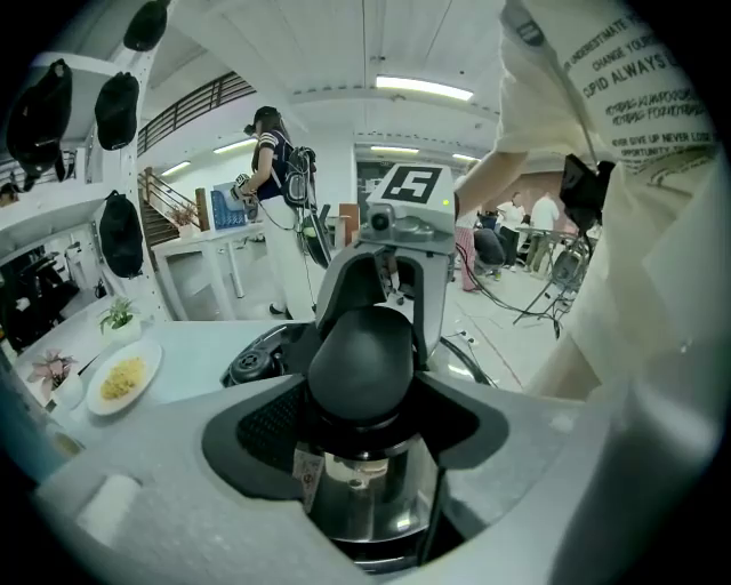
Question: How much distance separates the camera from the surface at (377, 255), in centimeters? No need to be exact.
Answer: Roughly 17 centimeters from the viewpoint.

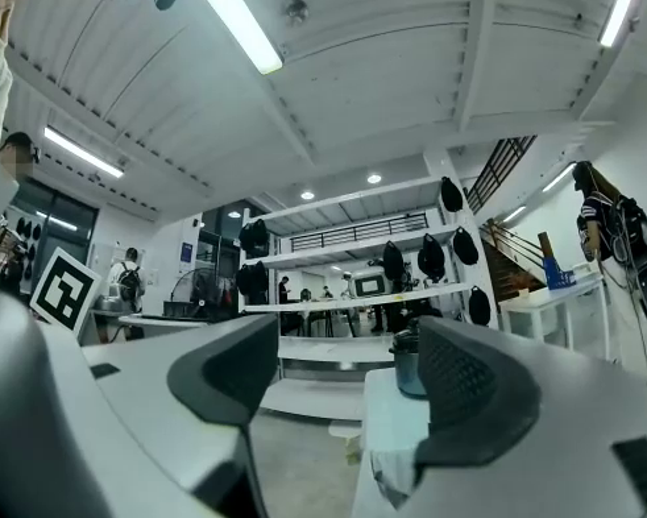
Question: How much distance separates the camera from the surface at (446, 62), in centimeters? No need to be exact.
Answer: Roughly 107 centimeters from the viewpoint.

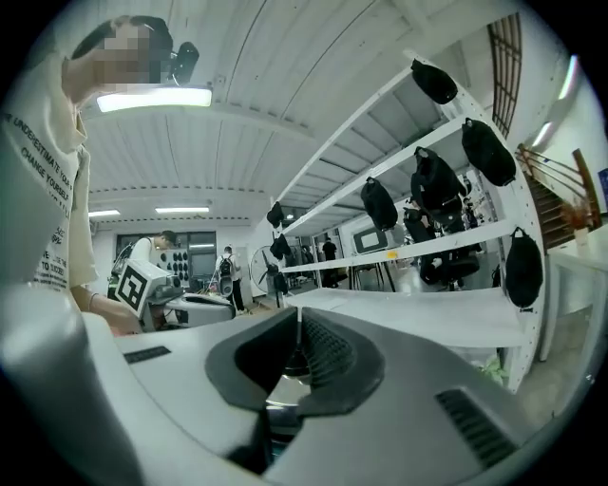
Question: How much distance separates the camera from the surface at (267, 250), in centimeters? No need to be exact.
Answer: Roughly 244 centimeters from the viewpoint.

